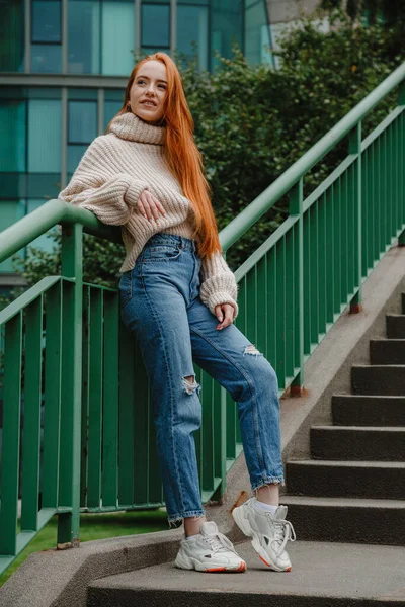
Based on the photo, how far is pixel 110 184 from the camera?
10.9 feet

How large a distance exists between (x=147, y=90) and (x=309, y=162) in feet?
4.70

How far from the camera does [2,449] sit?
2.80 m

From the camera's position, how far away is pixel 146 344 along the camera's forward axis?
132 inches

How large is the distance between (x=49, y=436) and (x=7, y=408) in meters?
0.27

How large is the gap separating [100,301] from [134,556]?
0.85 metres

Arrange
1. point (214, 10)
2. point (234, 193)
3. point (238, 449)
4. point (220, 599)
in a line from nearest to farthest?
point (220, 599), point (238, 449), point (234, 193), point (214, 10)

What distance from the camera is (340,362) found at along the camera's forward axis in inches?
197

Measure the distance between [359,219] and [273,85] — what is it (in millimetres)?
6317

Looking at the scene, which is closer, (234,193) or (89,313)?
(89,313)

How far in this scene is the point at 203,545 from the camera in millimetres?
3293

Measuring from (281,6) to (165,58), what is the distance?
19583 millimetres

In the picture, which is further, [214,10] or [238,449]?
[214,10]

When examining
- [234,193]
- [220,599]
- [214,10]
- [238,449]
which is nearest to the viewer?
[220,599]

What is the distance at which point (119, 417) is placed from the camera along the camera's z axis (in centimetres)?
351

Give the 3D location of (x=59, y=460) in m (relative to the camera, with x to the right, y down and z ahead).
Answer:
(-0.44, 0.48, 3.10)

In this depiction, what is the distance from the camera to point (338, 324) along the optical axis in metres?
5.41

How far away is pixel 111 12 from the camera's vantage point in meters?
21.7

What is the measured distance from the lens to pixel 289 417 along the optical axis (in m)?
4.59

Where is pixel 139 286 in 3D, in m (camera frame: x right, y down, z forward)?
(-0.21, -0.06, 3.38)

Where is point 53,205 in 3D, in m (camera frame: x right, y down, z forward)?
(-0.44, -0.29, 3.01)

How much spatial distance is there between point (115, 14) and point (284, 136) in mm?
11543

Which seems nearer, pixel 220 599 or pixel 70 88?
pixel 220 599
